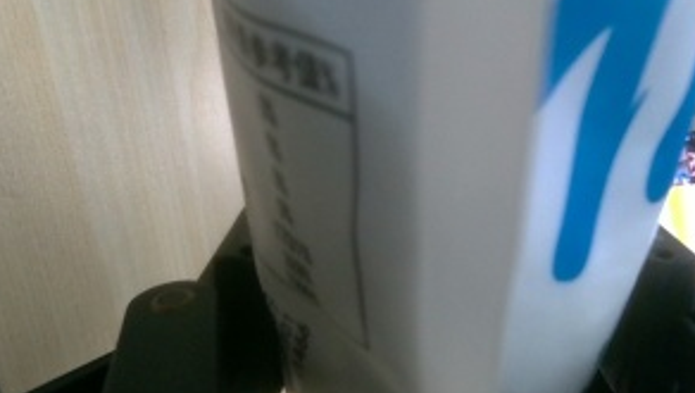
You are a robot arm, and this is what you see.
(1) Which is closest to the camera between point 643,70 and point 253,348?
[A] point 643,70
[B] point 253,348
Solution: A
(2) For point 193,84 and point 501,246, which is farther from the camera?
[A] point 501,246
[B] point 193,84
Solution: B
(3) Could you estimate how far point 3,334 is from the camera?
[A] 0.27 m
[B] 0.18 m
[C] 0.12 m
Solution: C
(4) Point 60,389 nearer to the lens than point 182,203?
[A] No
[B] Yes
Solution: B
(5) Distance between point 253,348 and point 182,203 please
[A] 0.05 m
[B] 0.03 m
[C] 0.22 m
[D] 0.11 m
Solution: D
